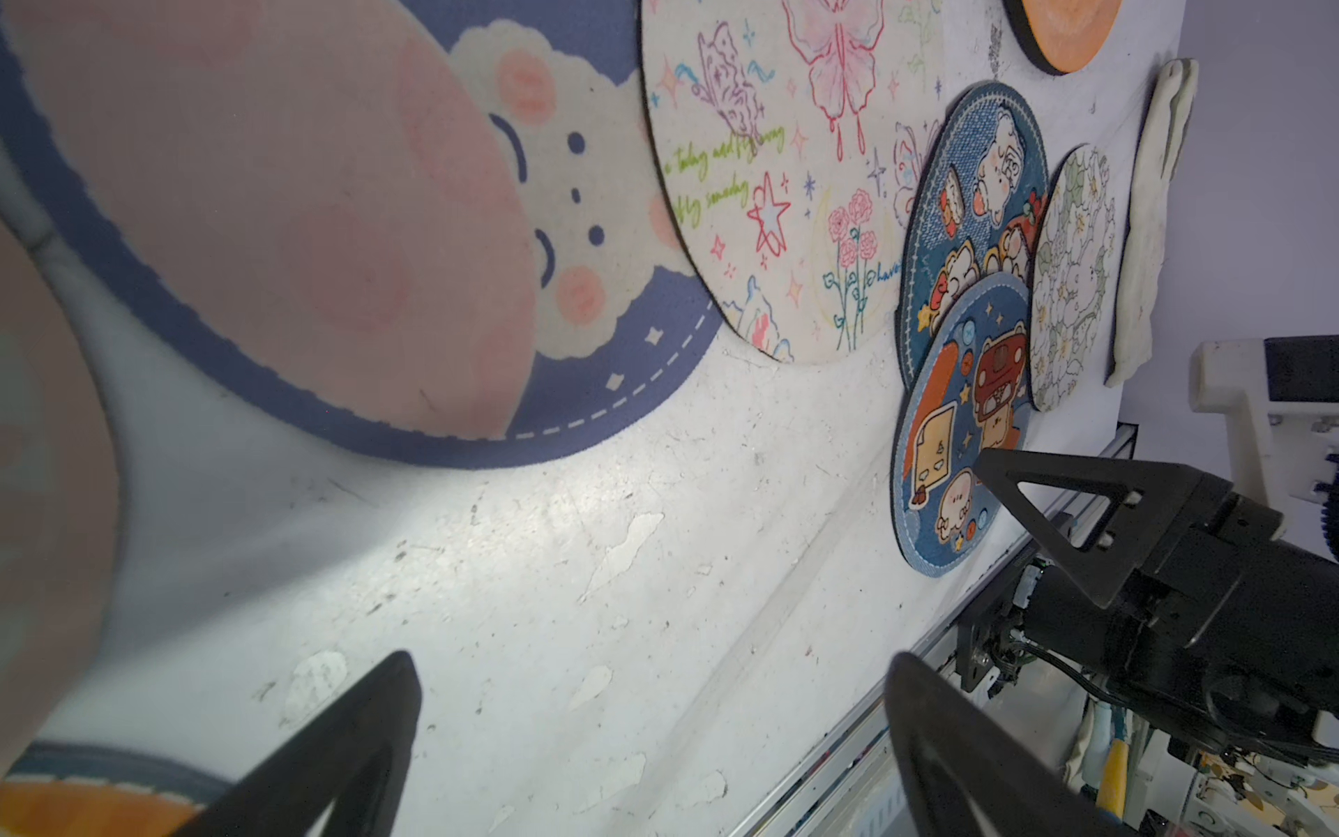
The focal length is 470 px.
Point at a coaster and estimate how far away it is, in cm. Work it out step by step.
Pixel: (969, 408)
Edges: (911, 565), (1018, 279)
Apparent span = √((1018 - 911)² + (565 - 279)²) = 305 px
Real span ≈ 18.1 cm
Distance from the camera = focal length × real span / apparent span = 470 × 18.1 / 305 = 27.9 cm
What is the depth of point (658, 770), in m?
0.191
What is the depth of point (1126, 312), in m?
0.431
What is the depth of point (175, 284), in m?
0.090
